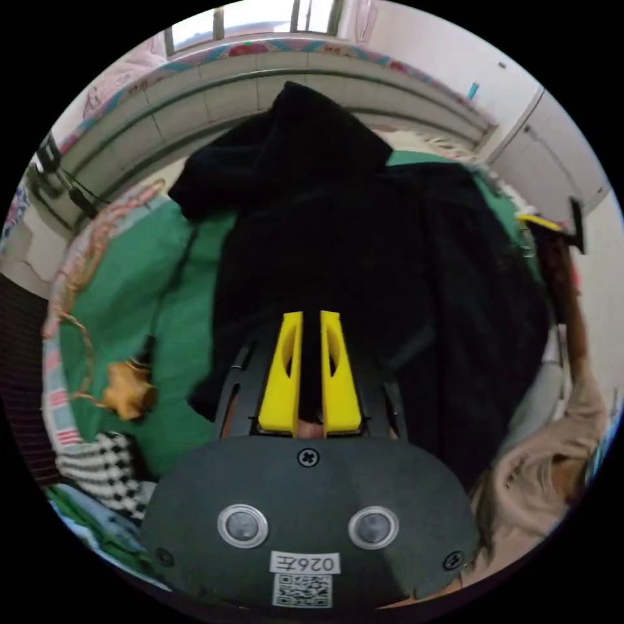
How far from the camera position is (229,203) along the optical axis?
0.890 feet

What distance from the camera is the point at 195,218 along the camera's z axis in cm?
27.4
